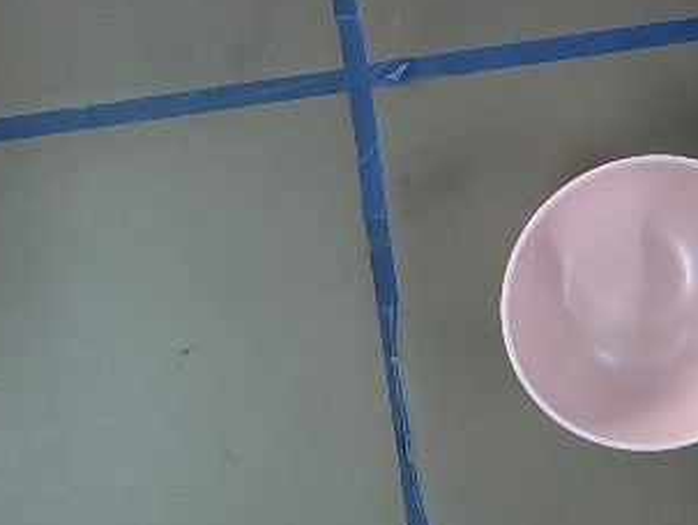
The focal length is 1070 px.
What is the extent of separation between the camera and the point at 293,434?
486 mm

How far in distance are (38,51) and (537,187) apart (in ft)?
0.722

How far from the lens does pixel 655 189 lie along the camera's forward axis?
0.439 metres

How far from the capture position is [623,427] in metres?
0.438

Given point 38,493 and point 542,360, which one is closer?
point 542,360

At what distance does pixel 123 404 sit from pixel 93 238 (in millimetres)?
76

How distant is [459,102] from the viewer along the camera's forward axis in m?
0.455

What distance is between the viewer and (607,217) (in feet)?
1.483

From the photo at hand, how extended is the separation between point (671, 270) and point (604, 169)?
0.075 meters

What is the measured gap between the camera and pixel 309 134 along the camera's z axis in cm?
46.0

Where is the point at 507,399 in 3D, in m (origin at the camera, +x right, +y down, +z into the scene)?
(0.072, 0.062, 0.480)

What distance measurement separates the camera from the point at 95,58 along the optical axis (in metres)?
0.458

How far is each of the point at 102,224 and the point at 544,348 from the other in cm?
19.8

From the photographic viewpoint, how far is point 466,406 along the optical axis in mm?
481

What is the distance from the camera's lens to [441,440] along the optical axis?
484 millimetres

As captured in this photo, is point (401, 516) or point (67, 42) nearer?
point (67, 42)

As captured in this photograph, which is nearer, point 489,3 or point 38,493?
point 489,3

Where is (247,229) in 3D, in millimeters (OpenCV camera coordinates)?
(-44, -15, 469)

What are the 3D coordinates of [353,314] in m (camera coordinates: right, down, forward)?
(0.002, 0.023, 0.474)

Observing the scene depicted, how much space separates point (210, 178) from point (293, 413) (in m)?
0.111

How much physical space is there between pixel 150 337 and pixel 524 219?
0.172 m
